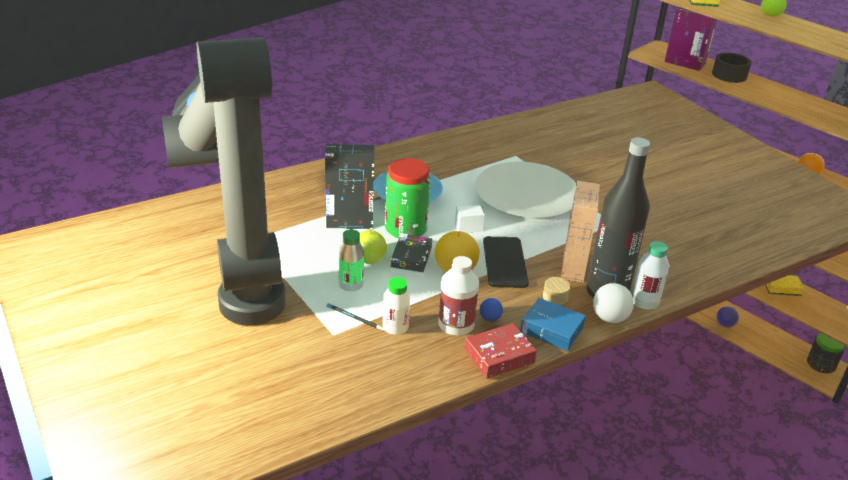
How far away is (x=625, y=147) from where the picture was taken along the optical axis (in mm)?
1997

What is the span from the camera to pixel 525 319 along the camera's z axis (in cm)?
143.6

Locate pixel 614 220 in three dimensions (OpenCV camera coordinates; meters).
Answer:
(0.314, -0.032, 1.436)

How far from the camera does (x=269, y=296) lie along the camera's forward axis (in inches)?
56.72

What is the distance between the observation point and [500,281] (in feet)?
5.084

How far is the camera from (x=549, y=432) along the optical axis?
233.9 cm

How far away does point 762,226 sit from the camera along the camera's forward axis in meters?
1.756

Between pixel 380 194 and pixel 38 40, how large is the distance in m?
2.637

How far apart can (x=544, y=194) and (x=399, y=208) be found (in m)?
0.355

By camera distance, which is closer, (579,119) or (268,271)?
(268,271)

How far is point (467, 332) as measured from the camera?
4.734 ft

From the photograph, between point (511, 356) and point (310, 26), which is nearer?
point (511, 356)

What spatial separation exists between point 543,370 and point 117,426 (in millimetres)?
652

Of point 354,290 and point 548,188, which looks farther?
point 548,188

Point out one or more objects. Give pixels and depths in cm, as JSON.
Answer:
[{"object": "bottle", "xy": [458, 298], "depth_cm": 139.4}, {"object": "block", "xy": [469, 219], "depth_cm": 166.4}]

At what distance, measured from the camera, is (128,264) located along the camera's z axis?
5.077 ft

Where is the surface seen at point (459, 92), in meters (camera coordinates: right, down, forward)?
(0.163, -0.678, 4.009)

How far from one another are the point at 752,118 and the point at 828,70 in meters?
0.819
